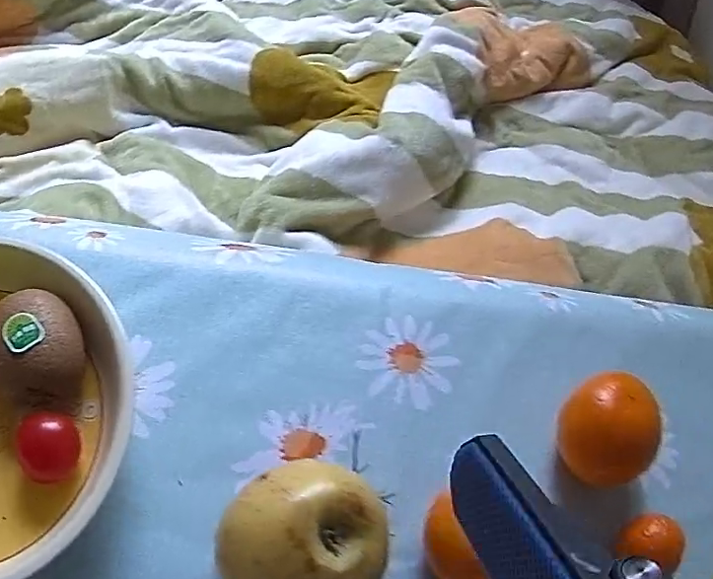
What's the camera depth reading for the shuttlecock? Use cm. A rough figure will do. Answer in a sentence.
There isn't a shuttlecock in this view.

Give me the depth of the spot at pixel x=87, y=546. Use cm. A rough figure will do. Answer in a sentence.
By my estimate, the spot at pixel x=87, y=546 is 24 centimetres from the camera.

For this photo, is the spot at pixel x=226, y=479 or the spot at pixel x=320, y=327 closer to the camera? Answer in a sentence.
Between the spot at pixel x=226, y=479 and the spot at pixel x=320, y=327, the one closer to the camera is the spot at pixel x=226, y=479.

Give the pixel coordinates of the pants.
I'd need a view that shows the pants, and this one doesn't.

